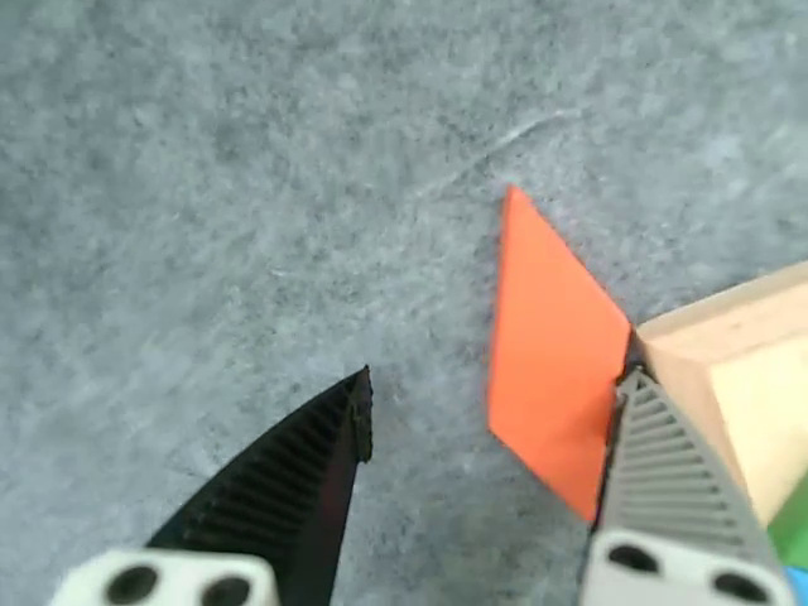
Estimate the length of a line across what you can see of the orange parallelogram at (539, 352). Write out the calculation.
Real size ~ 2.6 cm
Edge pixels: (490, 348), (626, 360)
Size in the image = sqrt((626 - 490)**2 + (360 - 348)**2) = 137 px
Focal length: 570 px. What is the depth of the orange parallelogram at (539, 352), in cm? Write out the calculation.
Distance from the camera = focal length * real size / size in the image = 570 * 2.6 / 137 = 10.8 cm
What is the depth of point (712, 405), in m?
0.12
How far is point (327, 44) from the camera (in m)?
0.10
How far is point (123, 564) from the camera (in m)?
0.07
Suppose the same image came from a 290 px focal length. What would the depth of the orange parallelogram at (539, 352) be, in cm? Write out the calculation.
Distance from the camera = focal length * real size / size in the image = 290 * 2.6 / 137 = 5.5 cm
